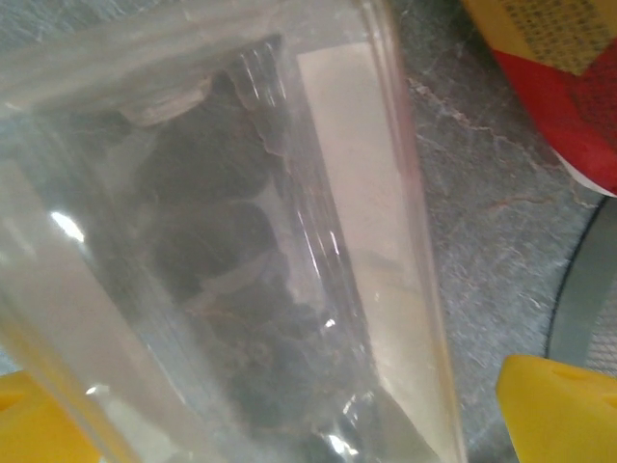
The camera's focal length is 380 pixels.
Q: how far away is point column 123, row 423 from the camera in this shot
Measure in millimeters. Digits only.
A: 114
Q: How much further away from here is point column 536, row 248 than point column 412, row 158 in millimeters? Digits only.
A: 29
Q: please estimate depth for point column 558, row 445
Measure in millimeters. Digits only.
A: 73
